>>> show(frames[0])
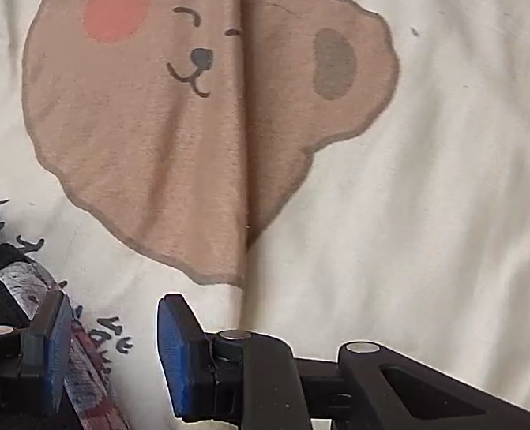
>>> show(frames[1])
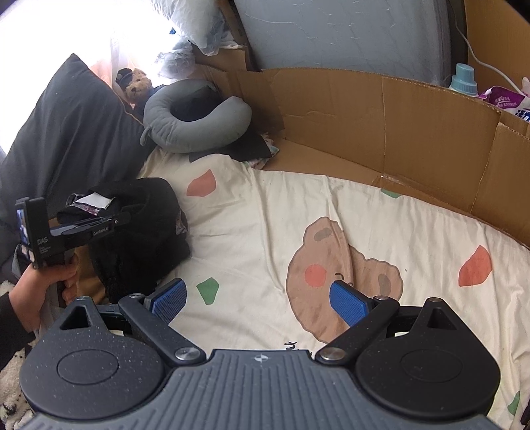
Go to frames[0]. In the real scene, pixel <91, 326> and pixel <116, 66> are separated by 120mm, point to point.
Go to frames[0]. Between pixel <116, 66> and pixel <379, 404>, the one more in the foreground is pixel <379, 404>.
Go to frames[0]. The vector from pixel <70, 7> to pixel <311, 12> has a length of 122mm.
